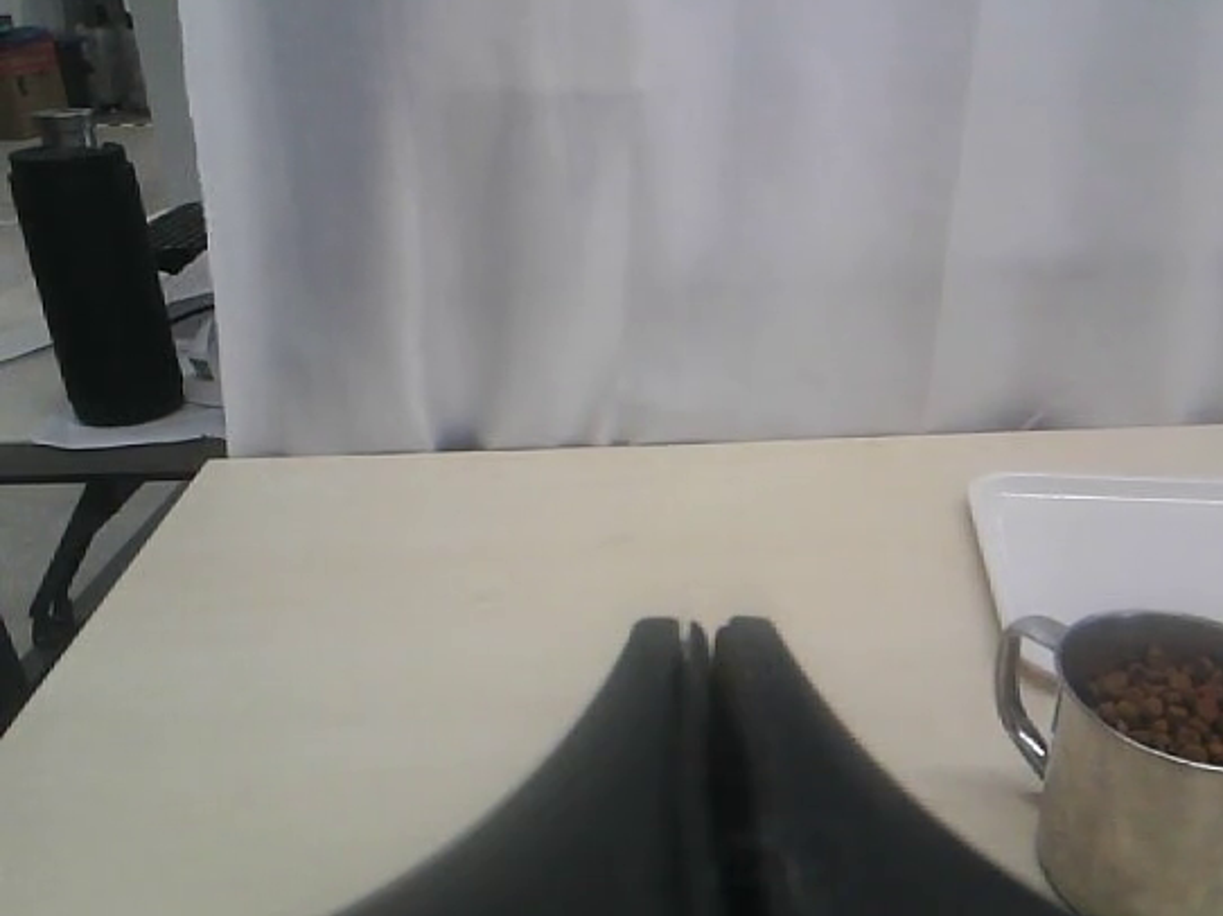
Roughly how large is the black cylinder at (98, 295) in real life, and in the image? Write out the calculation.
Actual span ≈ 17.7 cm
Edge pixels: (65, 146), (127, 422)
Span in pixels = √((127 − 65)² + (422 − 146)²) = 283 px
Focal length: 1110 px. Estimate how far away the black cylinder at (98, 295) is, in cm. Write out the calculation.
Depth = focal length × actual span / span in pixels = 1110 × 17.7 / 283 = 69.4 cm
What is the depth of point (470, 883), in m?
0.07
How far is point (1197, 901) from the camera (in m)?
0.34
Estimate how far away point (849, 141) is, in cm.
63.3
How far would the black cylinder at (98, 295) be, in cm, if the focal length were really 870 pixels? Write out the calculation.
Depth = focal length × actual span / span in pixels = 870 × 17.7 / 283 = 54.4 cm
